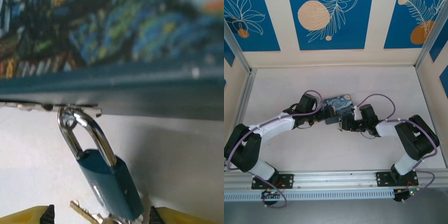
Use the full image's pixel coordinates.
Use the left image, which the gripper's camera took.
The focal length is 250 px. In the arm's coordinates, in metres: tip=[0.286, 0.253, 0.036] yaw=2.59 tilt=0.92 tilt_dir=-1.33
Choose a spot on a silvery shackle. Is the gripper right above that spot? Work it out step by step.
Silvery shackle: at (103, 146)
Where the gripper would land: (119, 214)
Gap right in the picture ≈ 0.005 m, after correcting for the viewing angle (in raw pixels, the point is left of the landing spot)
Gap up in the picture ≈ 0.026 m
Picture right, in the arm's axes = (cos(yaw), sin(yaw)) = (cos(2.59), sin(2.59)) = (-0.852, 0.524)
Picture up, in the arm's axes = (-sin(yaw), cos(yaw)) = (-0.524, -0.852)
Move = gap right · picture right + gap up · picture up = 0.005 · (-0.852, 0.524) + 0.026 · (-0.524, -0.852) = (-0.018, -0.020) m
Target = tip + move = (0.286, 0.253) + (-0.018, -0.020) = (0.268, 0.233) m
Distance to move = √((-0.018)² + (-0.020)²) = 0.027 m
Lined up (within 0.02 m)? 0.027 ≥ 0.02, so no
